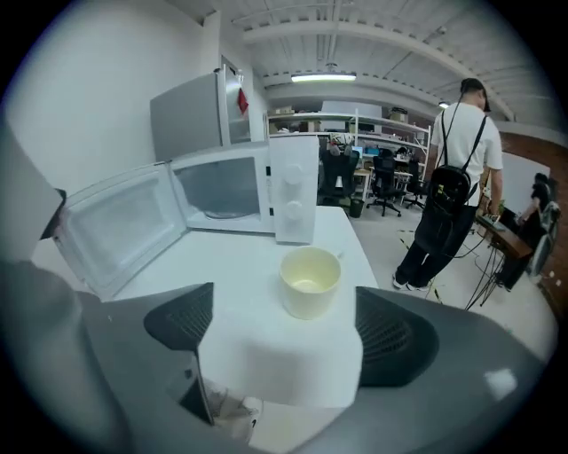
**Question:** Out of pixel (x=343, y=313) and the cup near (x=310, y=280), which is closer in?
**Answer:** pixel (x=343, y=313)

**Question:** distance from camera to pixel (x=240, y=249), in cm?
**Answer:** about 34.0 centimeters

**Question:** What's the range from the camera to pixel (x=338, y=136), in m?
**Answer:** about 1.423 meters

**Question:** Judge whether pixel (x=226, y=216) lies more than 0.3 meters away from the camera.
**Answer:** yes

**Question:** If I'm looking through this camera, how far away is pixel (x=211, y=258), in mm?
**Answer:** about 312 millimeters

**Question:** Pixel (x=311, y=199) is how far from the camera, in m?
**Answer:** about 0.283 meters

